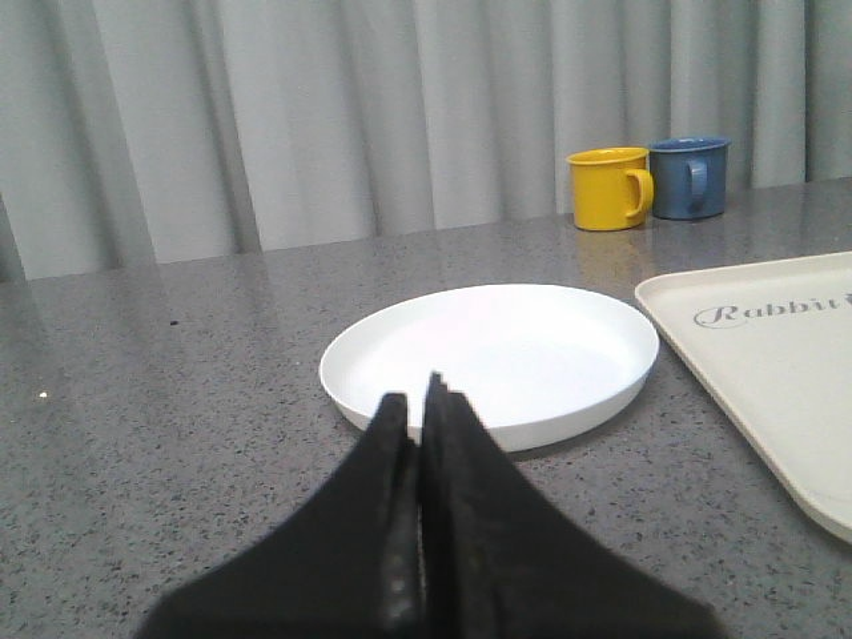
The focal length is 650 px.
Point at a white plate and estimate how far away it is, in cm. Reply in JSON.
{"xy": [549, 360], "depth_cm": 37.7}
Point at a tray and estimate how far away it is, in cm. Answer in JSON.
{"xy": [762, 332], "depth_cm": 36.6}
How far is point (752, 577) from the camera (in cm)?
21.0
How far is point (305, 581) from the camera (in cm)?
6.2
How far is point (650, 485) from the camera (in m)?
0.260
